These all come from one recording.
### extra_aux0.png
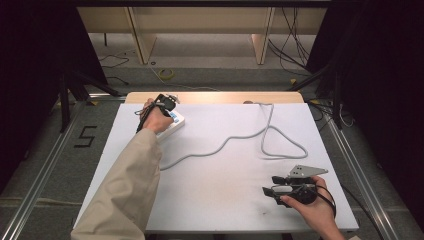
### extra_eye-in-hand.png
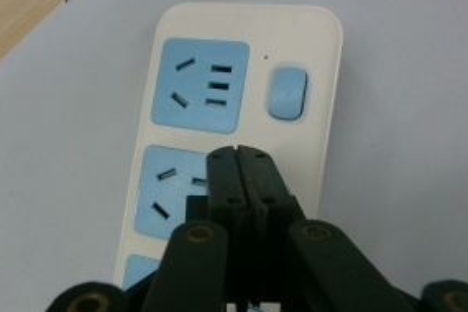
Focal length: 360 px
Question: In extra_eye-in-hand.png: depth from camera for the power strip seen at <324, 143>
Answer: 4.7 inches

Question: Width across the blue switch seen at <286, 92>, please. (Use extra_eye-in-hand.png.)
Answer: 0.5 inches

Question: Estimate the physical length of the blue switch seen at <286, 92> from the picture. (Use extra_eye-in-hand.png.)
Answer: 0.7 inches

